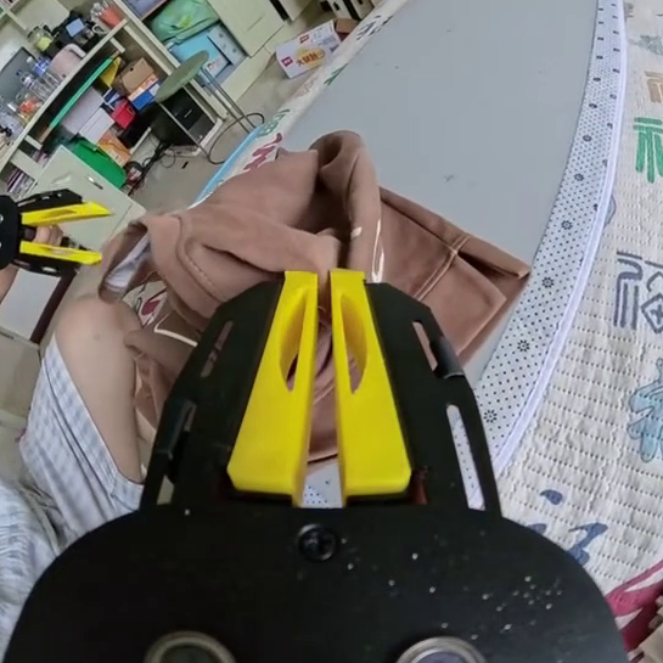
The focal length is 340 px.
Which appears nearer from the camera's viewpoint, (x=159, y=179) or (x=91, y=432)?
(x=91, y=432)

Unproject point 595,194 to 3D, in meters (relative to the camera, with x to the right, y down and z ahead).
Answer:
(0.293, -0.138, 0.289)

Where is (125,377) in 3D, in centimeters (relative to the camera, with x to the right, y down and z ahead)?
(-35.6, 9.0, 53.5)

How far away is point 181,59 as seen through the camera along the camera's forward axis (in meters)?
1.713

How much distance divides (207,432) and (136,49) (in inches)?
102.72

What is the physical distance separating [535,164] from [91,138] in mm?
2623

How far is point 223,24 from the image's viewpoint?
1745mm

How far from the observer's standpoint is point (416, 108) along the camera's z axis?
1.491 feet

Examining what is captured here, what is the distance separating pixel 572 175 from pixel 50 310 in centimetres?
333.9

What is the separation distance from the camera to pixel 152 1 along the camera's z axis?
4.337 ft

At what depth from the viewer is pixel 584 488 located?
0.233 meters

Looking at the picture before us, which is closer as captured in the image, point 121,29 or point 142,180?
point 121,29

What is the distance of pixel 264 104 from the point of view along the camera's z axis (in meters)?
1.880

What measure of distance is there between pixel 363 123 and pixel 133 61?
2.292m

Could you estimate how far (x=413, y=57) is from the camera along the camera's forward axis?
51.1cm

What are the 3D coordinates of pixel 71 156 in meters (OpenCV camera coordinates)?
(-1.609, -1.008, 1.537)

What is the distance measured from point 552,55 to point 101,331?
0.878 metres

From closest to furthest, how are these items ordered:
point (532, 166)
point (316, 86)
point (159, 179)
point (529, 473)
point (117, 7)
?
point (529, 473) → point (532, 166) → point (316, 86) → point (117, 7) → point (159, 179)

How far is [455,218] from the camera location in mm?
359

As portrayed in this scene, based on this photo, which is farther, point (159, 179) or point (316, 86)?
point (159, 179)

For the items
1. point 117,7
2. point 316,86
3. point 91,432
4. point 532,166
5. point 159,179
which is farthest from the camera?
point 159,179

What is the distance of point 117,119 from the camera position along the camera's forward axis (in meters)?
1.848

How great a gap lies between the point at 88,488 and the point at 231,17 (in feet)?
9.173
